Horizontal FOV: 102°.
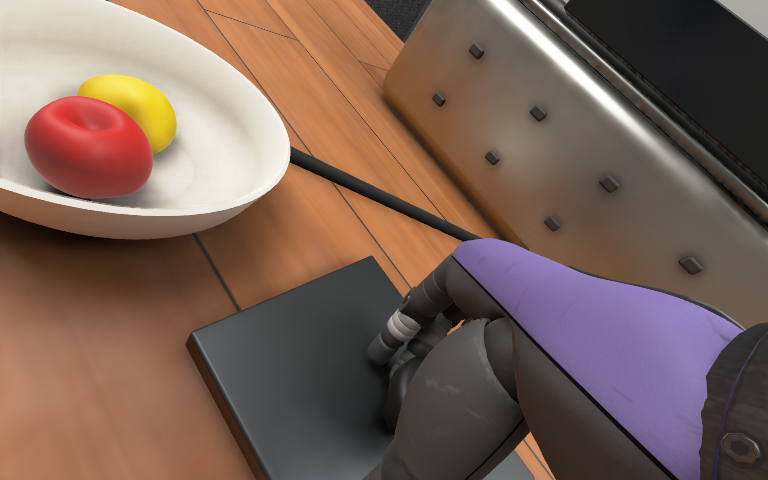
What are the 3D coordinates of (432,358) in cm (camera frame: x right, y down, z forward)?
(1.3, 3.2, 8.5)

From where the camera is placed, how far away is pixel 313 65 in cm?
42.1

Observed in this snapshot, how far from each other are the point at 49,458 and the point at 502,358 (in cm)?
14.9

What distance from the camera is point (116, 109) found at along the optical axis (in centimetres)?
14.6

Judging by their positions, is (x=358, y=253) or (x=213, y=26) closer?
(x=358, y=253)

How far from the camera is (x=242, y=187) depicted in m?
0.195

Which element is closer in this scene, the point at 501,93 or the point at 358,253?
the point at 358,253

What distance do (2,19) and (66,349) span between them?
16.0 cm

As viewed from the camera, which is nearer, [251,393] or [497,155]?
[251,393]

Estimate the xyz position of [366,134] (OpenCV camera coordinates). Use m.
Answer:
(-0.022, -0.130, 0.388)

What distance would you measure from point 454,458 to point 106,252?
17.3cm

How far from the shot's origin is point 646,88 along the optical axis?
365 millimetres

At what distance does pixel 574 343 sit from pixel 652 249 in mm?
369

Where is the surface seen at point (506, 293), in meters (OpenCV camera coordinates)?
(0.033, 0.014, 0.084)

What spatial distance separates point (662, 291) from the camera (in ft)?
0.215

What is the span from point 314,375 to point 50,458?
3.64 inches

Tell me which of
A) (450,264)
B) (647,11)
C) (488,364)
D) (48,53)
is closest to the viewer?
(488,364)

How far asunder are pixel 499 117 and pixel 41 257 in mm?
419

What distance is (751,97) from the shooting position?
0.279 meters

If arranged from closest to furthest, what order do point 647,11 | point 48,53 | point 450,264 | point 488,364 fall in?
point 488,364 < point 450,264 < point 48,53 < point 647,11

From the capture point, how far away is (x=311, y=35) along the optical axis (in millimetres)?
486

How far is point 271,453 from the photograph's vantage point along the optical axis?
0.127m

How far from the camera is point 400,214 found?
321 mm
